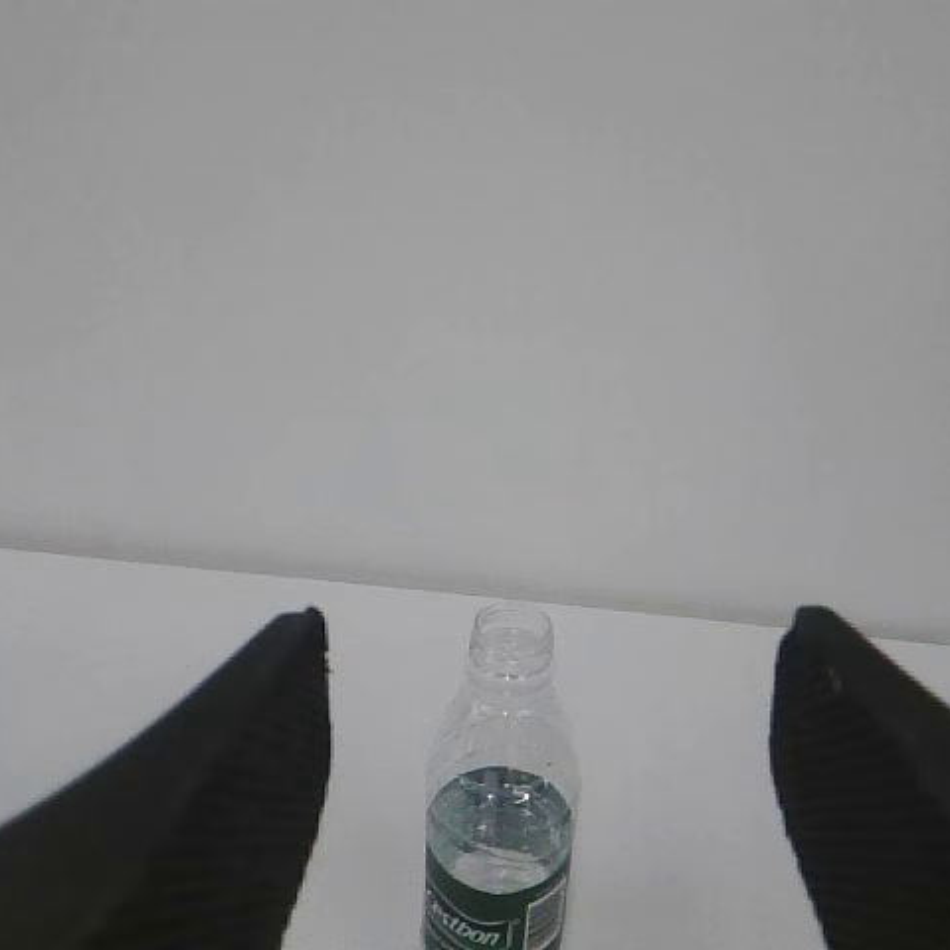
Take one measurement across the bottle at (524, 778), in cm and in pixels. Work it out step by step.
Actual size ≈ 5.5 cm
Edges: (429, 775), (579, 780)
Size in pixels = √((579 - 429)² + (780 - 775)²) = 150 px
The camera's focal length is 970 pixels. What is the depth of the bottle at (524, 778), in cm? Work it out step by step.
Depth = focal length × actual size / size in pixels = 970 × 5.5 / 150 = 35.6 cm
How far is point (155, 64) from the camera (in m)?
0.532
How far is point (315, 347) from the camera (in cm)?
60.1
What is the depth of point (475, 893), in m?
0.347
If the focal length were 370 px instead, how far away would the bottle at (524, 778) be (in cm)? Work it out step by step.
Depth = focal length × actual size / size in pixels = 370 × 5.5 / 150 = 13.6 cm
